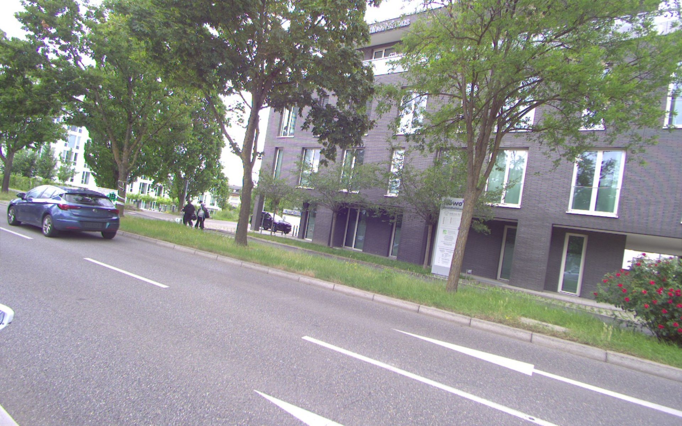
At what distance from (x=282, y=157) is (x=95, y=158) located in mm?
18190

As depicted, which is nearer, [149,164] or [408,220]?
[408,220]

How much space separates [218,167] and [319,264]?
103ft

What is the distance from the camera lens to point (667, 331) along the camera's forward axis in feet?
20.4

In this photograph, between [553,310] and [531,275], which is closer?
[553,310]

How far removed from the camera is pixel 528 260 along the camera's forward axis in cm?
1553

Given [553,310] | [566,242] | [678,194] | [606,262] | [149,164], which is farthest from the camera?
[149,164]

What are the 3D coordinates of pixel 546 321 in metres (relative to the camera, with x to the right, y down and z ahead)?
(4.12, 1.92, 7.09)

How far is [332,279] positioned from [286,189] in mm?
12846

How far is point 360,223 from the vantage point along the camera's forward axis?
24813 millimetres

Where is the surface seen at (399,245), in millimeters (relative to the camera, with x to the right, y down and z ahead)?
(3141, 1214, 19200)

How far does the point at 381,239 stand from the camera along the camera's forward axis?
21545 mm

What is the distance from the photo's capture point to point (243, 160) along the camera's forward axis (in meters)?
12.1

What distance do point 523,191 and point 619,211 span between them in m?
3.61

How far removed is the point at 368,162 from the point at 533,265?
33.6ft

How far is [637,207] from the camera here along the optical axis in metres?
13.5

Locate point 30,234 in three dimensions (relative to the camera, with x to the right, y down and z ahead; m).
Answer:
(-9.07, 0.32, 10.18)

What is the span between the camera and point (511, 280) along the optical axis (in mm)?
15843

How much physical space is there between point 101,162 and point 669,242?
37.3m

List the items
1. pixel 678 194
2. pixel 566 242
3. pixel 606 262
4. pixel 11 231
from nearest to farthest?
1. pixel 11 231
2. pixel 678 194
3. pixel 606 262
4. pixel 566 242

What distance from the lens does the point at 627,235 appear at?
14883 millimetres

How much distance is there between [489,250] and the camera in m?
17.8
